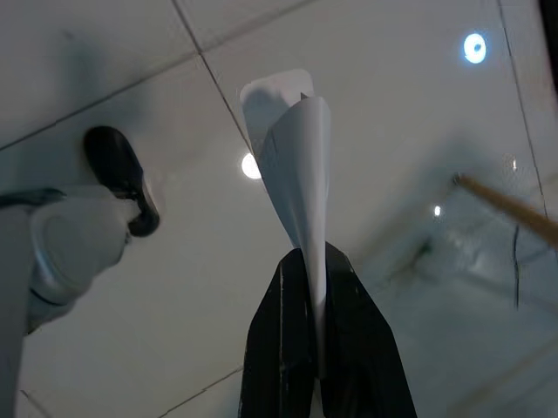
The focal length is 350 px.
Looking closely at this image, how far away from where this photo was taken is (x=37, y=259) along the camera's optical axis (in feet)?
0.765

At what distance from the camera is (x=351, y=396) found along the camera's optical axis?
0.065m

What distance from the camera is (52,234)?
0.244 metres

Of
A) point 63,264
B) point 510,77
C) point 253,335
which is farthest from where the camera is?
point 510,77

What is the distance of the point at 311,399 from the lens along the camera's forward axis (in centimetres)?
7.0

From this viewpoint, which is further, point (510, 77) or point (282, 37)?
point (510, 77)

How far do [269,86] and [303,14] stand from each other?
0.567 m

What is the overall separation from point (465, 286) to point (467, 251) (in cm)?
9.1

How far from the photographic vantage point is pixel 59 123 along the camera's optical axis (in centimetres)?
56.9

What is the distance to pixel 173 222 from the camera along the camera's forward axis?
0.647 m

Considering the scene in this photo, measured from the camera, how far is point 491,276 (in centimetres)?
87.2

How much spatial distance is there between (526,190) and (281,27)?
697 mm

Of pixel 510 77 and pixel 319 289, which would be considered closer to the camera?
pixel 319 289

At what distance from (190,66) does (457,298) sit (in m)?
0.794

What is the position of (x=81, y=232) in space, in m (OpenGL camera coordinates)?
(-0.162, -0.022, -0.289)

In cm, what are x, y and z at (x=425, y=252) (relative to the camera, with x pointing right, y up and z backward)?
(34.1, -11.0, -82.0)

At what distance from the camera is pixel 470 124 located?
0.794 m

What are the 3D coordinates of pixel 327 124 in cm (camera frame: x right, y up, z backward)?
(1.4, 2.3, -10.0)

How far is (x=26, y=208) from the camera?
229mm

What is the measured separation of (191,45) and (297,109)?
22.52 inches

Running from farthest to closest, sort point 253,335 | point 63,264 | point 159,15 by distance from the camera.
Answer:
point 159,15 > point 63,264 > point 253,335

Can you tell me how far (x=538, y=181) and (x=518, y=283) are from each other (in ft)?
0.857

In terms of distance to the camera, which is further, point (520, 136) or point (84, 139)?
point (520, 136)
